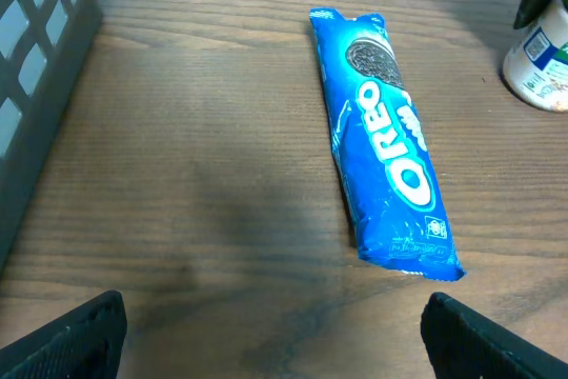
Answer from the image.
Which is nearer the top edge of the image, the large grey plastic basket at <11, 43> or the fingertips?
The large grey plastic basket at <11, 43> is closer to the top edge than the fingertips.
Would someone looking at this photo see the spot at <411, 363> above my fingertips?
No.
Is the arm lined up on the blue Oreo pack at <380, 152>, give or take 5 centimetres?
no
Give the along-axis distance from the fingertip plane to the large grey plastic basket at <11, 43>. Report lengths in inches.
I'd say 3.5 inches.
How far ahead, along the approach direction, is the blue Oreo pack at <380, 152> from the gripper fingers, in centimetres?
That'd be 11.2 centimetres.
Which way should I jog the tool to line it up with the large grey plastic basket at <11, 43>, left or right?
Left, I think.
